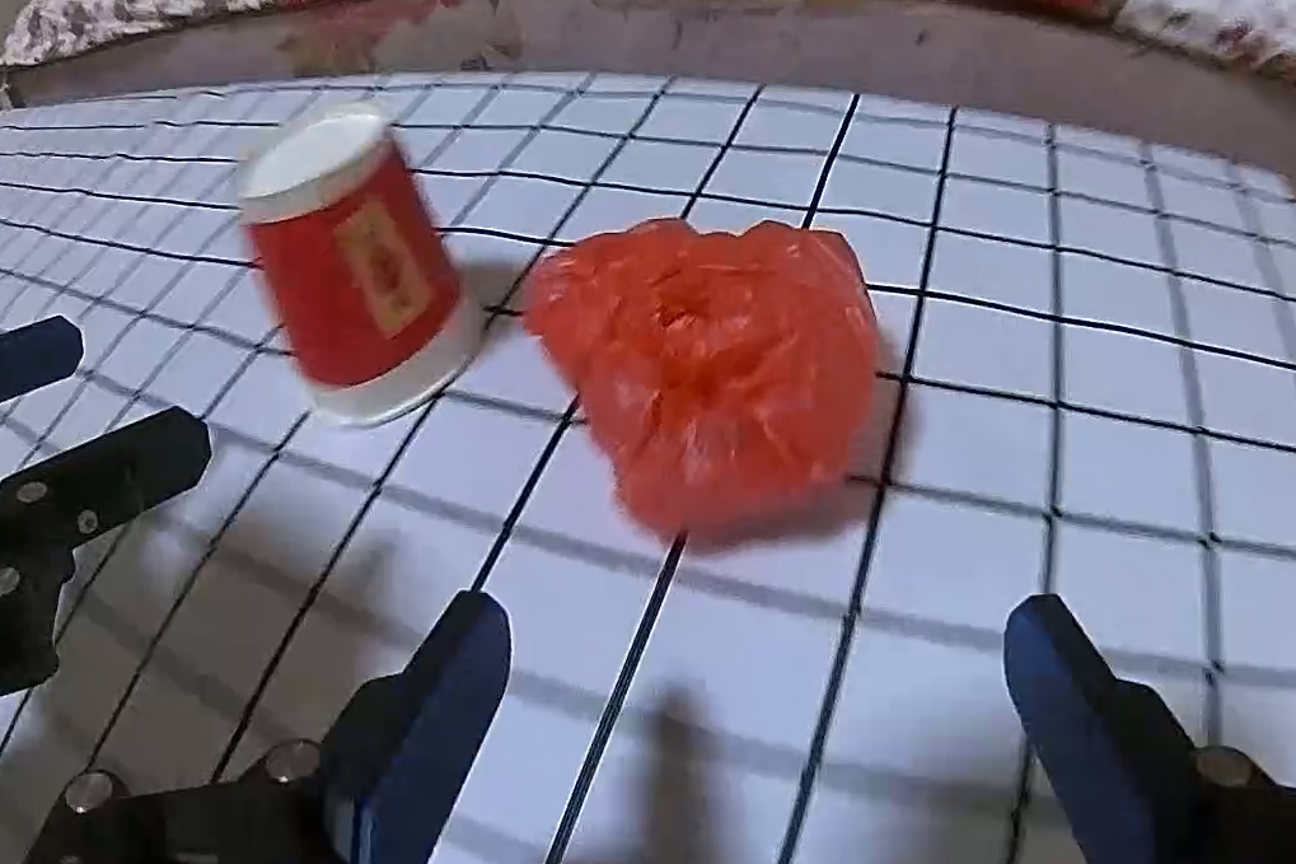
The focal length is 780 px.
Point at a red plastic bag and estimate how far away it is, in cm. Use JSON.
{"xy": [715, 360], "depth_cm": 17.5}
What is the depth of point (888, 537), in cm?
18.9
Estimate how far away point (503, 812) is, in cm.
14.5
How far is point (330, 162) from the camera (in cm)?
18.1
